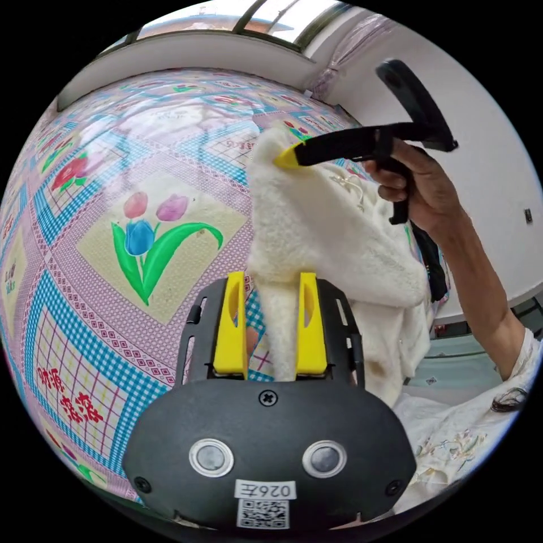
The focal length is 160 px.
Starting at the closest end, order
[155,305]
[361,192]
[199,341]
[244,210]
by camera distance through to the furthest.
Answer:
[199,341] → [155,305] → [244,210] → [361,192]

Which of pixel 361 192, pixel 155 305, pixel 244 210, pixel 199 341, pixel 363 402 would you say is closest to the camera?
pixel 363 402

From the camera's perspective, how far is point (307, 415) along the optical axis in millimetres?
40

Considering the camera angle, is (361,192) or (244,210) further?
(361,192)

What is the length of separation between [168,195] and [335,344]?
236 millimetres

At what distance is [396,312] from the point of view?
22.9 cm

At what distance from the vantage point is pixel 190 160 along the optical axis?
0.19 m

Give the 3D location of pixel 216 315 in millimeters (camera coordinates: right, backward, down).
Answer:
(-33, -84, 22)

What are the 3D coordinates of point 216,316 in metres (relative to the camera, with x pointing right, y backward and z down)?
(-0.033, -0.084, 0.022)

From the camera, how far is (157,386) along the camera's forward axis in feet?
0.35

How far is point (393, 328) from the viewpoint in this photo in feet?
0.72

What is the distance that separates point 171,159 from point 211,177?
3.22 inches

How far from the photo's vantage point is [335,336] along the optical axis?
0.07m

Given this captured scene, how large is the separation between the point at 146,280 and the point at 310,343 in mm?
162

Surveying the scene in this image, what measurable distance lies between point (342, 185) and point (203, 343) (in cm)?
40.8

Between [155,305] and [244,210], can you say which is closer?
[155,305]

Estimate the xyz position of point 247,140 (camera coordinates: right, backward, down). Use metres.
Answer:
(-0.057, -0.258, -0.285)

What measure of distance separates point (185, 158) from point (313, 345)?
30.0cm

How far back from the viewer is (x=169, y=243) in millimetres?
151

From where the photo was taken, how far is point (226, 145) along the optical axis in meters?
0.23

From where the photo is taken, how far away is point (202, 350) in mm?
68

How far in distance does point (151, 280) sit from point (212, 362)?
12.5cm
